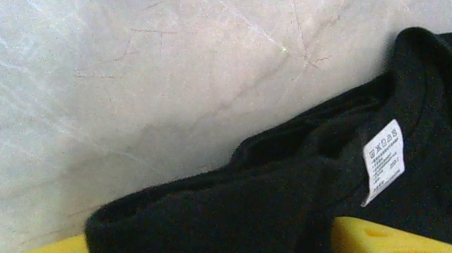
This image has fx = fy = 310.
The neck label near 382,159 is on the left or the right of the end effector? Right.
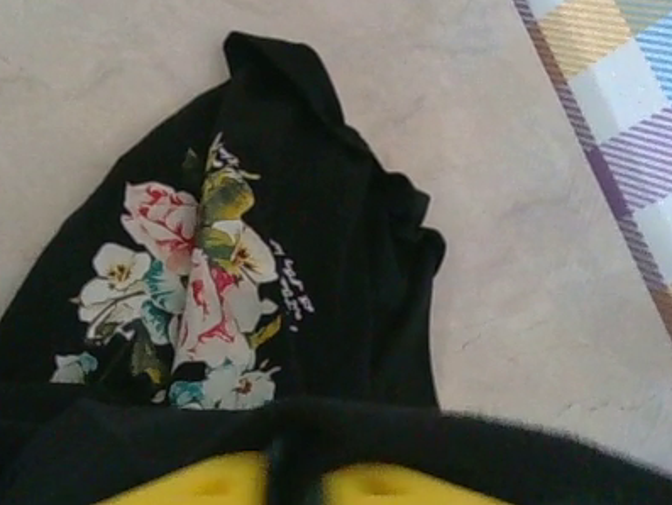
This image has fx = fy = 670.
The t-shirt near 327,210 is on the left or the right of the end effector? Right.
